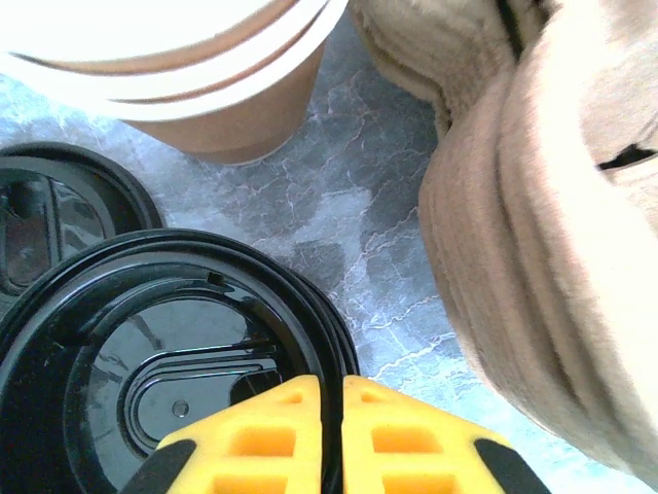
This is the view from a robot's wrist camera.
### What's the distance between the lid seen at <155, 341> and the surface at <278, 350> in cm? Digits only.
3.7

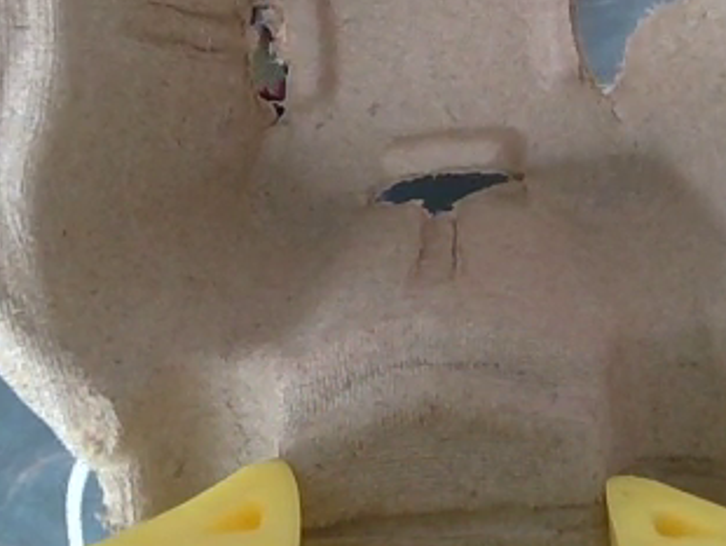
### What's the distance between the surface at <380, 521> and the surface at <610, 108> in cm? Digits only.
5.9

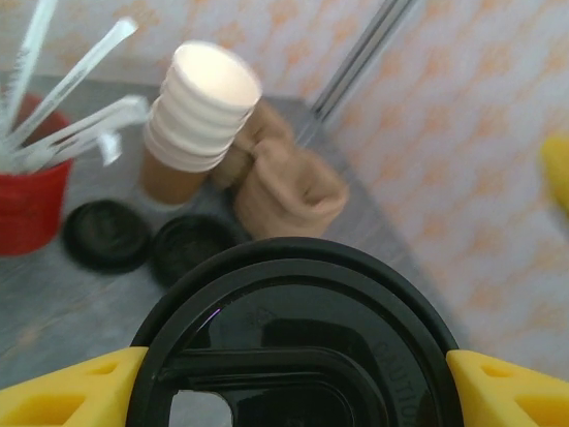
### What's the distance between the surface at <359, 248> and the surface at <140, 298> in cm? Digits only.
34.5

